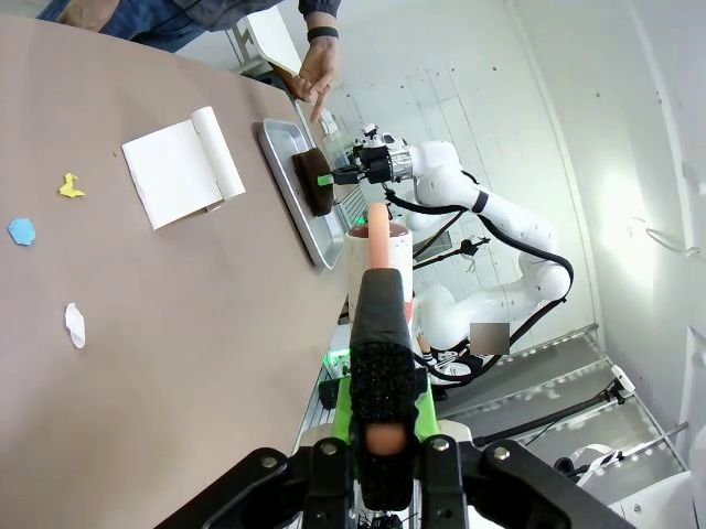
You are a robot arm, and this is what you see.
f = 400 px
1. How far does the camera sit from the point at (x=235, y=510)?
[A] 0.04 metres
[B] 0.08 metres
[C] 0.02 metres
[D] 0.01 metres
[B] 0.08 metres
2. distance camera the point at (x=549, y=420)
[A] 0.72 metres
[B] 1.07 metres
[A] 0.72 metres
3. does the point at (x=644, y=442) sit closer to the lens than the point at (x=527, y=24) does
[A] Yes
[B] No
[A] Yes
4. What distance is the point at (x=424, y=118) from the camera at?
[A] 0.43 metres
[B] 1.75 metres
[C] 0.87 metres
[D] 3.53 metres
[D] 3.53 metres
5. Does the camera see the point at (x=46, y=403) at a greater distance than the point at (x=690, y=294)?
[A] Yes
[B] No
[B] No
